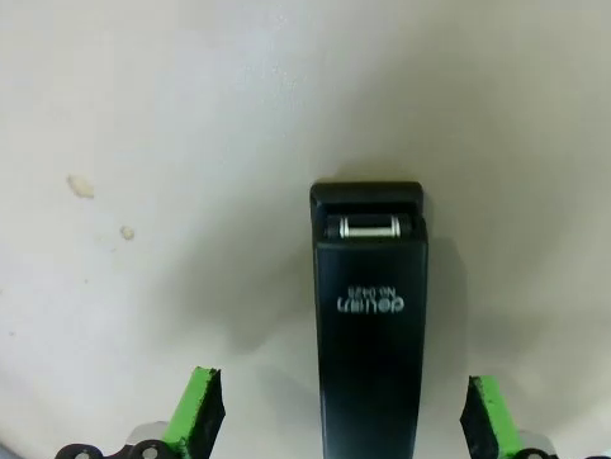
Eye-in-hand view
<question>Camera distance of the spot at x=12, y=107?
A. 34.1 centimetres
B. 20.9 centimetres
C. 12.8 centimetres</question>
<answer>C. 12.8 centimetres</answer>
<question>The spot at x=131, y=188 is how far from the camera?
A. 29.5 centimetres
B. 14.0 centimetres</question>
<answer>B. 14.0 centimetres</answer>
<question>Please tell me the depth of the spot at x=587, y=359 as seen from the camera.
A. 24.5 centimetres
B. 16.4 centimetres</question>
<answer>B. 16.4 centimetres</answer>
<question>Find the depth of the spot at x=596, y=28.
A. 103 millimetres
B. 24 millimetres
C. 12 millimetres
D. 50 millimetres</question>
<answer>A. 103 millimetres</answer>
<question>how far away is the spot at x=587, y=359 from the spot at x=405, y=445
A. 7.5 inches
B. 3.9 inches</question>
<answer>B. 3.9 inches</answer>
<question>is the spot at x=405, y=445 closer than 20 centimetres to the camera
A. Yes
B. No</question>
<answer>A. Yes</answer>
